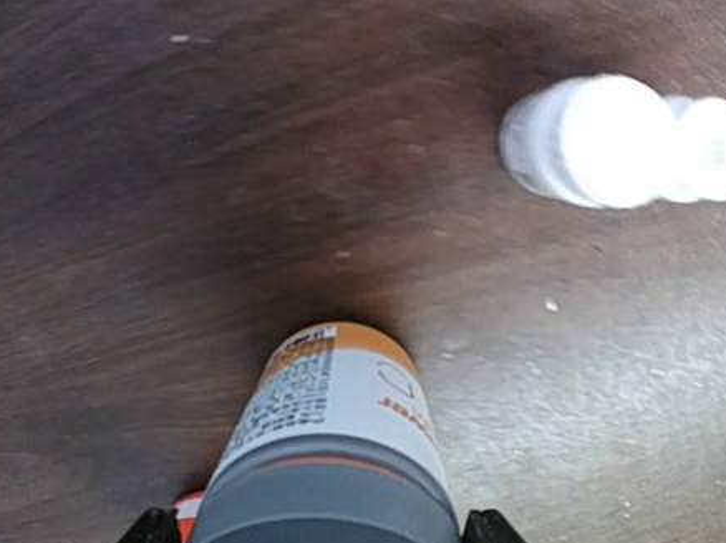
[request] Does the spot at pixel [121, 330] fall at a range of less than 0.1 metres from the camera? Return a boolean.
[reply] false
[request] Please report the distance between the lens and the spot at pixel [367, 235].
[reply] 0.179 metres
[request] Between the spot at pixel [652, 461] and the spot at pixel [677, 432], how far is it?
[reply] 0.015 metres
[request] Can you tell how far the spot at pixel [670, 462] is from the camera?
[reply] 0.192 metres
